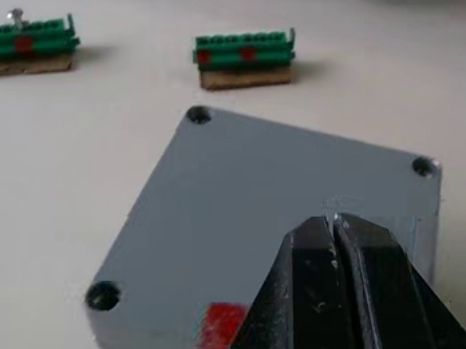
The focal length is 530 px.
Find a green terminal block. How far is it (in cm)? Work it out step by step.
Location: (247, 51)
Endpoints: (192, 55), (293, 47)
Size in pixels = √((293 - 192)² + (55 - 47)²) = 101 px
Real size ≈ 4.8 cm
Distance from the camera = focal length · real size / size in pixels = 530 · 4.8 / 101 = 25.2 cm
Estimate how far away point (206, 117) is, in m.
0.163
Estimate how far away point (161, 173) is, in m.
0.145
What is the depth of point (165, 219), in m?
0.135
